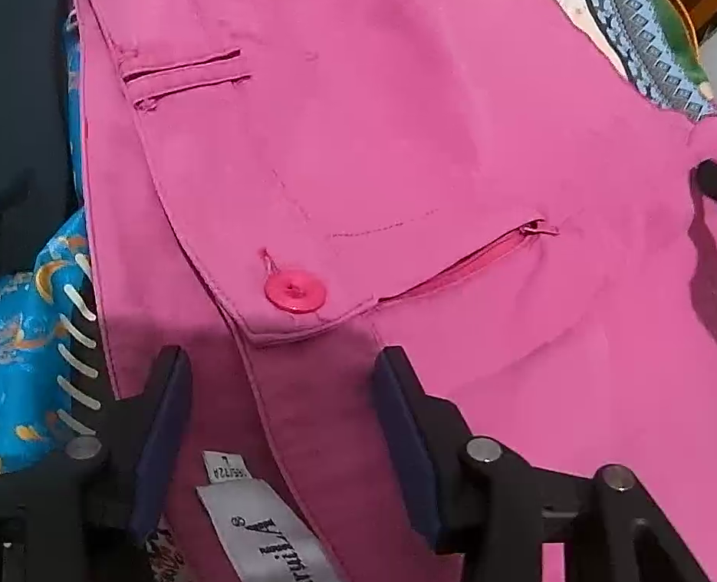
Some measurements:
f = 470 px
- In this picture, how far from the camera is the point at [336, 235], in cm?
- about 15.3 cm
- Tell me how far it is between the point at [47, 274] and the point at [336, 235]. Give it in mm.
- about 92 mm
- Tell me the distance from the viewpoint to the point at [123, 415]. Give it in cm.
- about 8.2 cm
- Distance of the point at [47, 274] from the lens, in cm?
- about 11.7 cm
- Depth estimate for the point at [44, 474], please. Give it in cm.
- about 6.3 cm
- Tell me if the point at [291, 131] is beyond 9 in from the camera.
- no
